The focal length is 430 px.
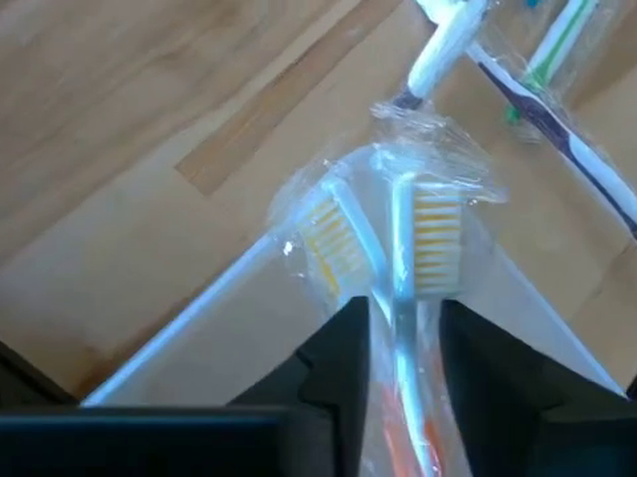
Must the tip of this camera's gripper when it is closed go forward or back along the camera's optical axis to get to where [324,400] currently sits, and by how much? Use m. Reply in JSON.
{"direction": "back", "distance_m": 0.051}

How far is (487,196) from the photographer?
19.5cm

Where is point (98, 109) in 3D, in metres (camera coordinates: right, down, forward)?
(-0.078, -0.046, 0.162)

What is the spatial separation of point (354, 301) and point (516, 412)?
44 millimetres

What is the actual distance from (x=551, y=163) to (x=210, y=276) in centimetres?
16.8

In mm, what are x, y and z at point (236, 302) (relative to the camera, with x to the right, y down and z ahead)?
(-31, 25, 172)

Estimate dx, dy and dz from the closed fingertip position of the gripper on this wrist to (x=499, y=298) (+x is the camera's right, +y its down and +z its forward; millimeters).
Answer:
(64, 9, 89)

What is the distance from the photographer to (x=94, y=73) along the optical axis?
162mm

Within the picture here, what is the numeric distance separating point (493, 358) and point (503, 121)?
0.527 feet

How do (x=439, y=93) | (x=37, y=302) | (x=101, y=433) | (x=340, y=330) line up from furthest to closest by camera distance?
(x=439, y=93)
(x=37, y=302)
(x=340, y=330)
(x=101, y=433)

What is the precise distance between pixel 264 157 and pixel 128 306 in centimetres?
7.6

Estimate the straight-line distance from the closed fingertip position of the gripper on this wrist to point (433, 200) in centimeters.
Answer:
3.0

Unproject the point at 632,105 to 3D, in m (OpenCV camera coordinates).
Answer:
(0.168, -0.072, 0.213)

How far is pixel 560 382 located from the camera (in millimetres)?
59

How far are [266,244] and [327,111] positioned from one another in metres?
0.060

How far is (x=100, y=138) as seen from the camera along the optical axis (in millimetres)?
162

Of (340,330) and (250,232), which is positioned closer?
(340,330)

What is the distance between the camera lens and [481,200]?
0.637ft

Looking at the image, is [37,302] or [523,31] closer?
[37,302]

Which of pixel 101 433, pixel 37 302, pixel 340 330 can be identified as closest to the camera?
pixel 101 433

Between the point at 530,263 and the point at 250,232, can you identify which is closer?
the point at 250,232

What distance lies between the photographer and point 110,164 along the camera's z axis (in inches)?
6.42

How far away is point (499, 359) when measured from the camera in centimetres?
6.7

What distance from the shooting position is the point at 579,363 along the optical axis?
20.6 centimetres

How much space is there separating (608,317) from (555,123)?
10.8cm

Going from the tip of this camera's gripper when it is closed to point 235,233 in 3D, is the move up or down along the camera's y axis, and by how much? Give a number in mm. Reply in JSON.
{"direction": "up", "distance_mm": 22}

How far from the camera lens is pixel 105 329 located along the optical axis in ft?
0.535
